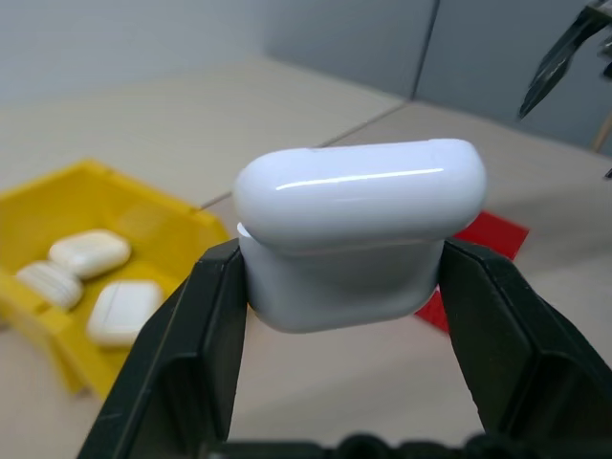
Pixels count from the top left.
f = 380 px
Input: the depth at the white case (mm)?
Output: Maybe 72 mm.
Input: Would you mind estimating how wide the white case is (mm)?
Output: Approximately 48 mm.
